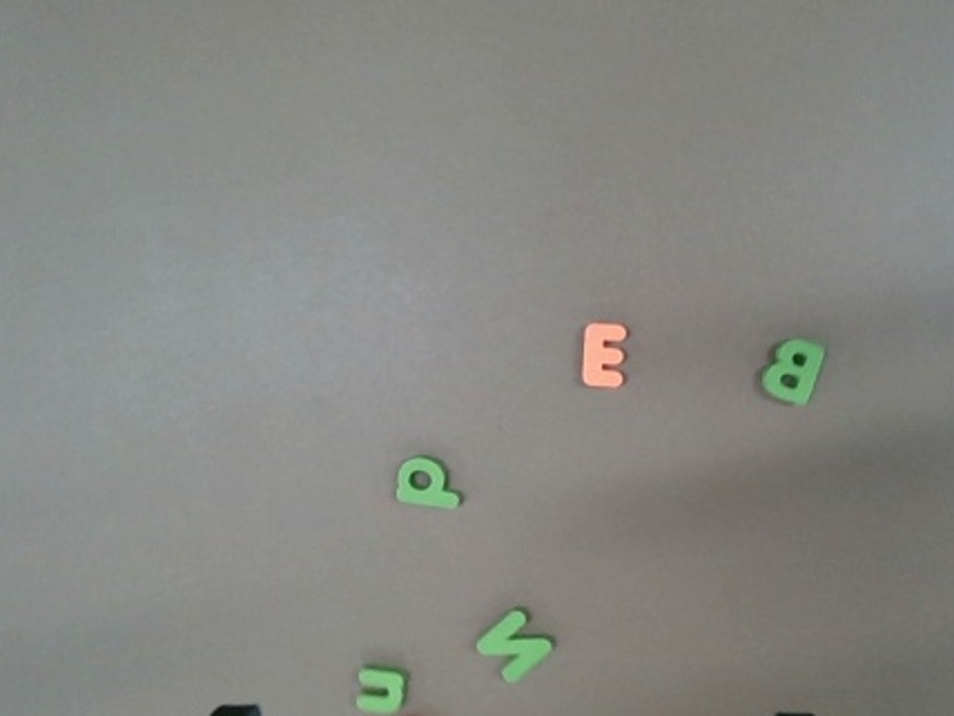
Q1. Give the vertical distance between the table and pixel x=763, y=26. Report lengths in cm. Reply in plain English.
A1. Its height is 0.0 cm.

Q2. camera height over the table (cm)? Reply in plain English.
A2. The camera is at 45.0 cm.

